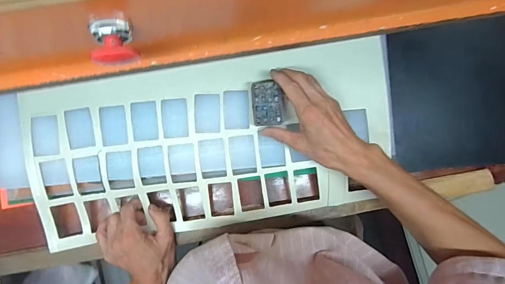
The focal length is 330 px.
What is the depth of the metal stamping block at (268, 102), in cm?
47.9
